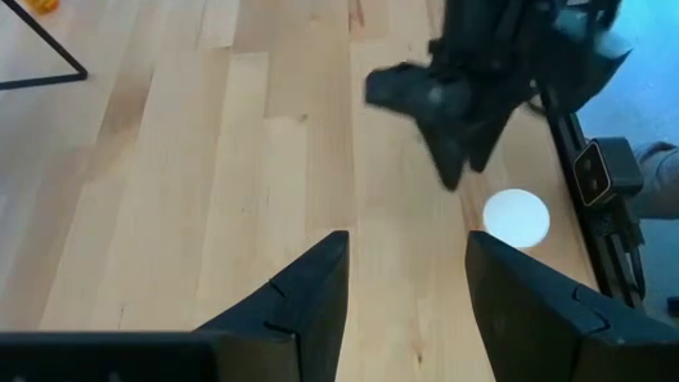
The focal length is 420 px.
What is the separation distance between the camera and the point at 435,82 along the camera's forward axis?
0.710 feet

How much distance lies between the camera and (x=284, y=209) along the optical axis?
39.5cm

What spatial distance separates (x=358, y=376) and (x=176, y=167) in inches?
10.69

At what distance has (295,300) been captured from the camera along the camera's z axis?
7.1cm

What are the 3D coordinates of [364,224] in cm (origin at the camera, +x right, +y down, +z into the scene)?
(2.3, 3.0, 37.4)

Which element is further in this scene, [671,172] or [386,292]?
[671,172]

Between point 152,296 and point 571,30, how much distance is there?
0.38 meters

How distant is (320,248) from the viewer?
3.79 inches

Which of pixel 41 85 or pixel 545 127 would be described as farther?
pixel 41 85

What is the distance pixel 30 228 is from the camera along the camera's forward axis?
43.2 centimetres

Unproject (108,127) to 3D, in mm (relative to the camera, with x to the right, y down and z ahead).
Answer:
(-256, -70, 477)

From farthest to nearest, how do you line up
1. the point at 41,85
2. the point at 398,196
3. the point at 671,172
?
the point at 671,172
the point at 41,85
the point at 398,196

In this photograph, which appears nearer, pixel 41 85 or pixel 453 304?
pixel 453 304

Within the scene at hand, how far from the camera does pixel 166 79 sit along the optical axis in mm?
499

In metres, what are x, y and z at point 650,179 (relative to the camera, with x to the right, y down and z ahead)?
(0.639, -0.024, 0.805)

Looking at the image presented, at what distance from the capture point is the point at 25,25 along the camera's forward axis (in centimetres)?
58.7

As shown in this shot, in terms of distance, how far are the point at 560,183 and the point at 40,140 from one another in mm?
550

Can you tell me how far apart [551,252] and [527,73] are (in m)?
0.17

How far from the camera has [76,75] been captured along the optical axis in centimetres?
52.4

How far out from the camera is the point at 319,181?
402 mm

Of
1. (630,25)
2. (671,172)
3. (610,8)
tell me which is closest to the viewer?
(610,8)

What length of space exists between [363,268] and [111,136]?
1.047 feet

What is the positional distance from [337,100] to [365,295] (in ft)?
0.68
